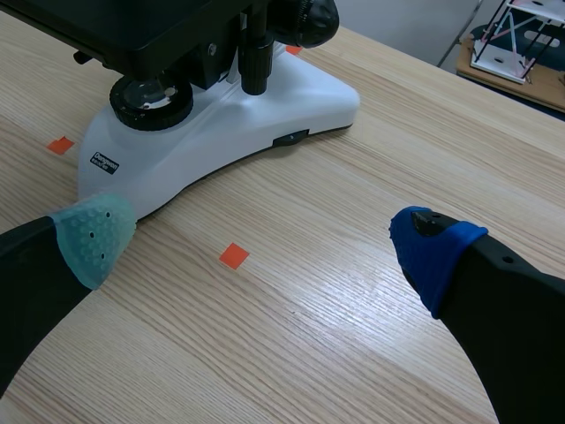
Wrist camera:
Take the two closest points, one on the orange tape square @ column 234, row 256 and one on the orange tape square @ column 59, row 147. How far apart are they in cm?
19.7

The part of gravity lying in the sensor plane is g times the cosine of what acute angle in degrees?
59

